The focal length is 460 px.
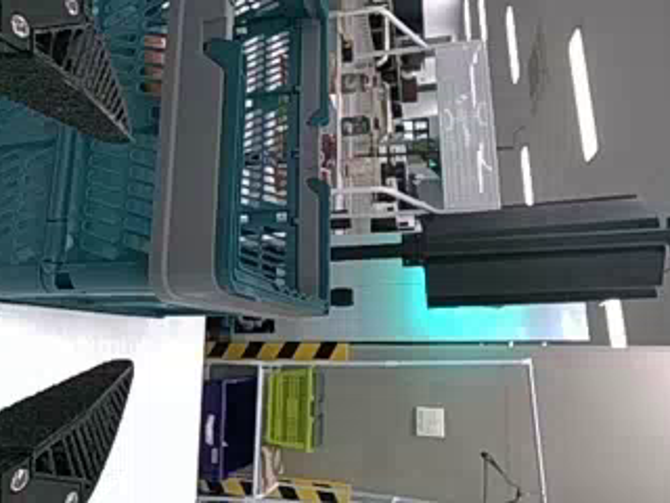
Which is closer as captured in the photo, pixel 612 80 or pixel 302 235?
pixel 302 235

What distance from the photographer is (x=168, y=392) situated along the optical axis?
615mm

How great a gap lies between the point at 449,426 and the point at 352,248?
3.420ft

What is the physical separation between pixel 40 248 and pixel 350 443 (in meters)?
2.045

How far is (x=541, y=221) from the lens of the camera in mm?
1501

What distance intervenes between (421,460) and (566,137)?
3634 mm

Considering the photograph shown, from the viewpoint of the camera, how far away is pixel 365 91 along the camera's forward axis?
1.648 meters

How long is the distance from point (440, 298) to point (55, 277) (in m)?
1.386

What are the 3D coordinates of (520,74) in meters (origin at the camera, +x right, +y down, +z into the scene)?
(2.108, -2.025, 5.282)

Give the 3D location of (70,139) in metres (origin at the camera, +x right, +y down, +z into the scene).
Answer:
(-0.195, -0.082, 0.321)

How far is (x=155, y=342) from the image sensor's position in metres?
0.594

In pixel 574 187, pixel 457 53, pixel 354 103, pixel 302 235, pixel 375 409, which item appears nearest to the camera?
pixel 302 235

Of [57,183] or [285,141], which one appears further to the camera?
[285,141]

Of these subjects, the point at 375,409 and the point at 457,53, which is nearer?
the point at 457,53

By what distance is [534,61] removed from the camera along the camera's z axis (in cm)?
505.2

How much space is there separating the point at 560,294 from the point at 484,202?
15.93 inches

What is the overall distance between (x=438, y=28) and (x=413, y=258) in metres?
5.148

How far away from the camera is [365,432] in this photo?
2128mm

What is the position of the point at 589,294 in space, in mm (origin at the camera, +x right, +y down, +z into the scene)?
(807, 137, 1487)

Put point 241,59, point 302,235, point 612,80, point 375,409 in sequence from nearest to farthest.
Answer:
point 241,59, point 302,235, point 375,409, point 612,80

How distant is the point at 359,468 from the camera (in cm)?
209.9

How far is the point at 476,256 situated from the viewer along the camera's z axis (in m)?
1.489

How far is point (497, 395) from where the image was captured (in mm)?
2048
